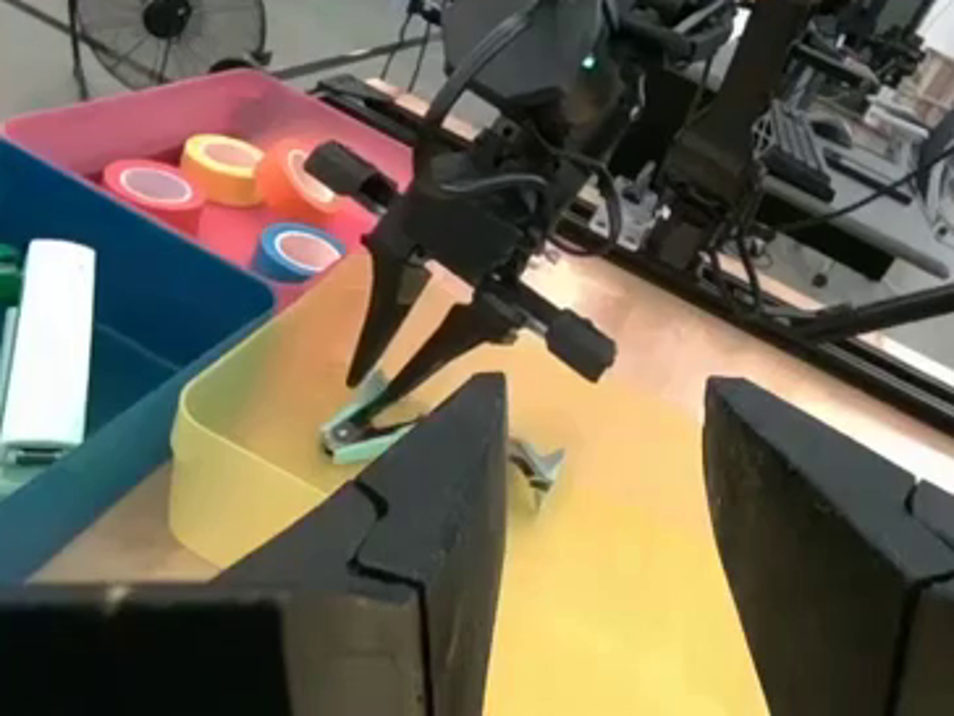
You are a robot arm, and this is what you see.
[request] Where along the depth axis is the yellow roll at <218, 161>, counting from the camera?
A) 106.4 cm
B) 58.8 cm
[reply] B
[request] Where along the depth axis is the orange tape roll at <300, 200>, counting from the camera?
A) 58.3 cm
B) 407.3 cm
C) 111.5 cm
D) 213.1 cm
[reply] A
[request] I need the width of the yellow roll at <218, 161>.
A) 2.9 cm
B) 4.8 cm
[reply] B
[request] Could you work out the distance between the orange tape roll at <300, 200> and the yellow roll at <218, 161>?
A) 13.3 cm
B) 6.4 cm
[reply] B
